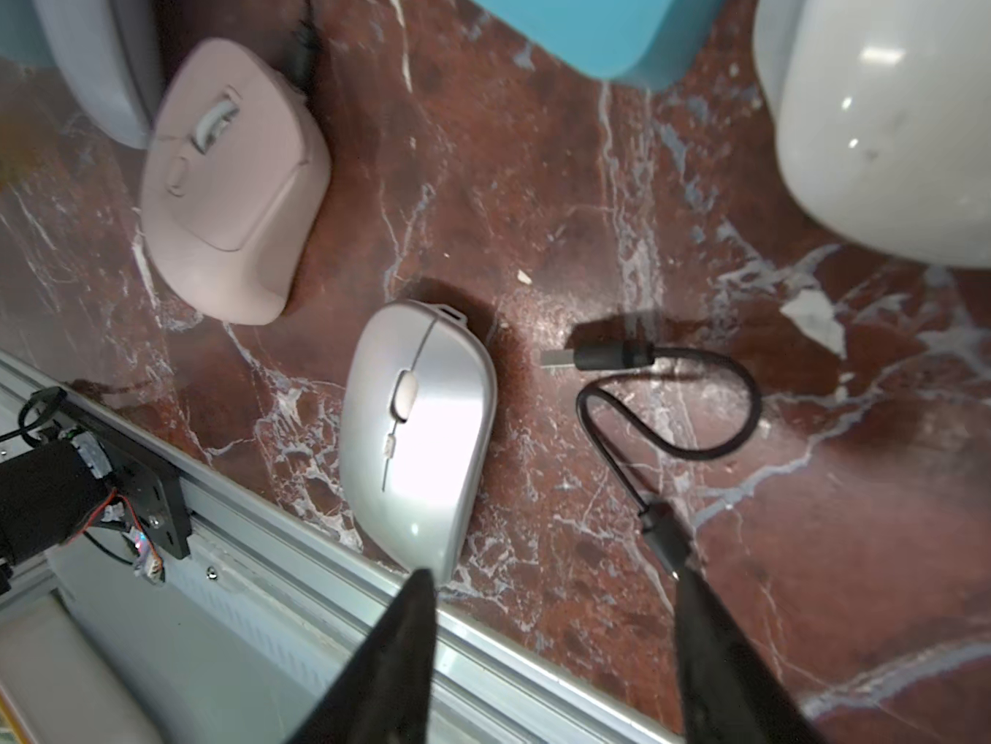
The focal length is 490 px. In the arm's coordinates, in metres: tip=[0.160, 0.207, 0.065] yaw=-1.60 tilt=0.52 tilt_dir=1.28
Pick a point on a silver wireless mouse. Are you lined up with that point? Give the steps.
Silver wireless mouse: pixel (420, 430)
Going straight down, the gripper lands at: (651, 434)
Gap right in the image ≈ -0.068 m
Gap up in the image ≈ -0.008 m
Image right, in the arm's axes = (cos(yaw), sin(yaw)) = (cos(-1.60), sin(-1.60)) = (-0.029, -1.000)
Image up, in the arm's axes = (-sin(yaw), cos(yaw)) = (1.000, -0.029)
Move = gap right × image right + gap up × image up = -0.068 × (-0.029, -1.000) + (-0.008) × (1.000, -0.029) = (-0.006, 0.068) m
Goal = tip + move = (0.160, 0.207) + (-0.006, 0.068) = (0.154, 0.275) m
Length of the move = √((-0.006)² + 0.068²) = 0.068 m
Lined up (within 0.02 m)? 0.068 ≥ 0.02, so no
